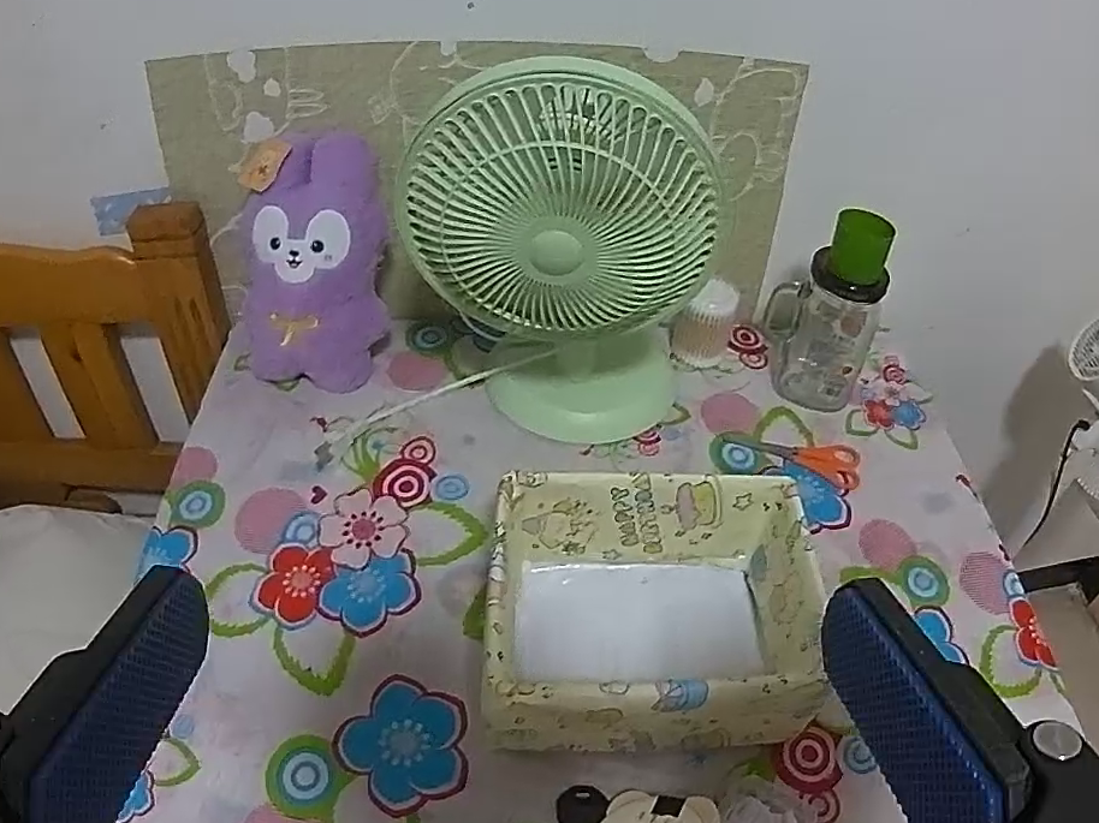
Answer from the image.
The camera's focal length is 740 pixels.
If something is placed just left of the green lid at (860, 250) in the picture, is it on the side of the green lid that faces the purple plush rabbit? Yes.
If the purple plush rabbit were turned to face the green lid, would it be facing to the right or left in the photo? Right.
